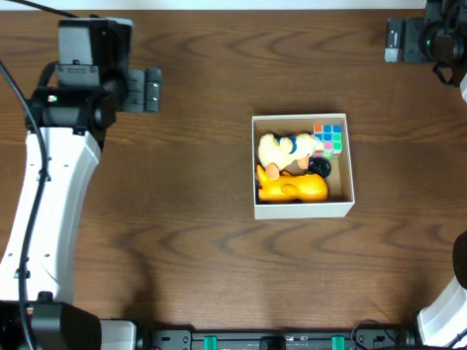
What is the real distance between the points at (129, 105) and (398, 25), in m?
0.432
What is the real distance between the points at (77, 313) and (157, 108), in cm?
35.6
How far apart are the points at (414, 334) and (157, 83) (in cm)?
55.3
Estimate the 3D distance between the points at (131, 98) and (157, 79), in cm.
5.1
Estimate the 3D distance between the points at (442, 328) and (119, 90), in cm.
54.8
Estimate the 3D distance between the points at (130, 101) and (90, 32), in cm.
15.6
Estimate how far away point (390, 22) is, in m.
0.702
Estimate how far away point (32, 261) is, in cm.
41.3
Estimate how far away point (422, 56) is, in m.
0.700
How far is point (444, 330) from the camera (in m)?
0.616
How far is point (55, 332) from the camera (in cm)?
39.1
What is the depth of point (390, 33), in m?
0.708
